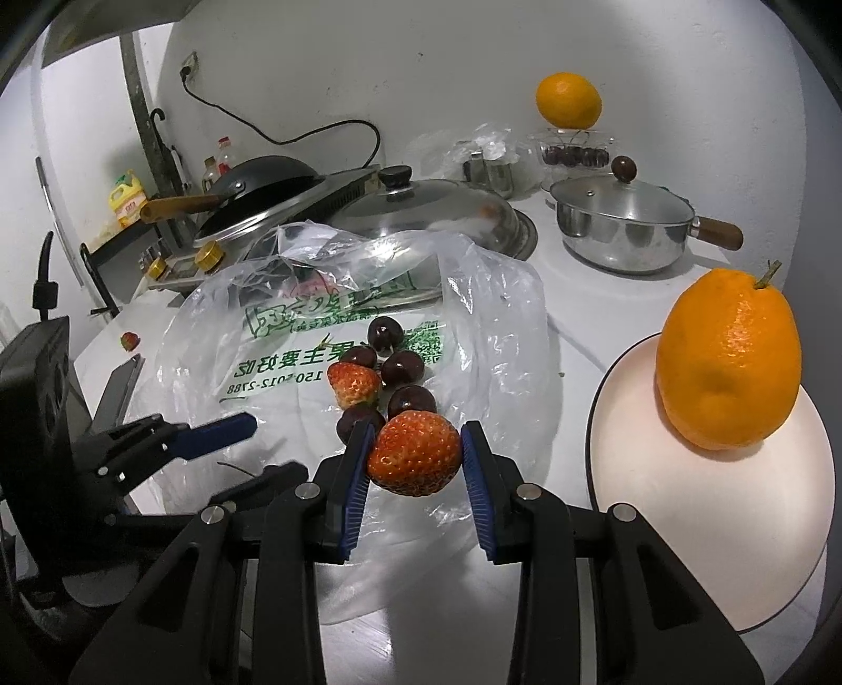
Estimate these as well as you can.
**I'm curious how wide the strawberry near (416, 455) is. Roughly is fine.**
3 centimetres.

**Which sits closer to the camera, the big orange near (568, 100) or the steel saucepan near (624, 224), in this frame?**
The steel saucepan.

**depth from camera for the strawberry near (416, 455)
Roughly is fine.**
10 centimetres.

